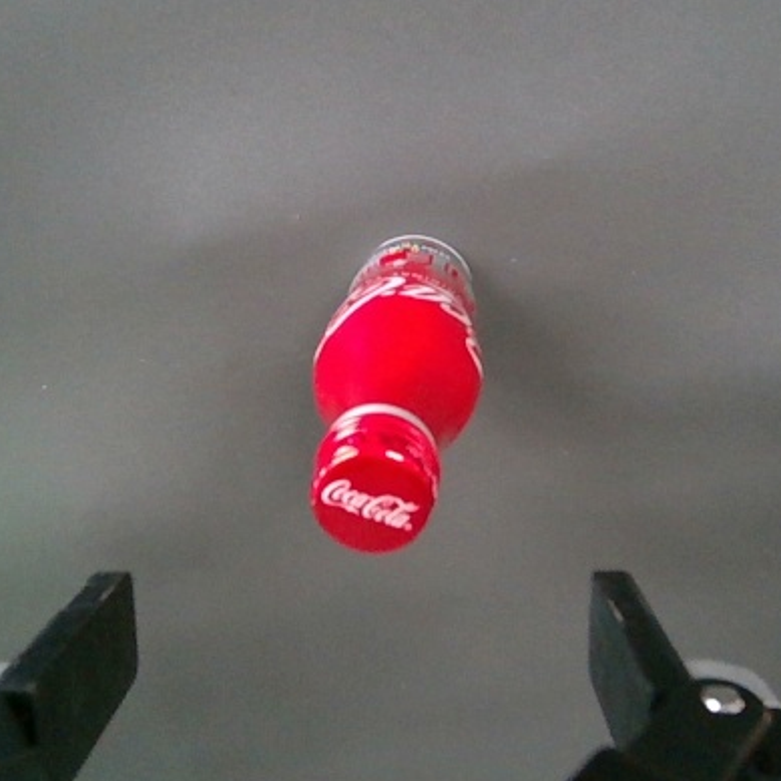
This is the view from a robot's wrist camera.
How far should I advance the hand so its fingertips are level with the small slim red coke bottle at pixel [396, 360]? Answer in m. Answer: 0.064 m
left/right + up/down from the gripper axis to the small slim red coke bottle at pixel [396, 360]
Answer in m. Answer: right 0.008 m and up 0.034 m
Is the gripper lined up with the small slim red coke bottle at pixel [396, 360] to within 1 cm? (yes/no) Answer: no
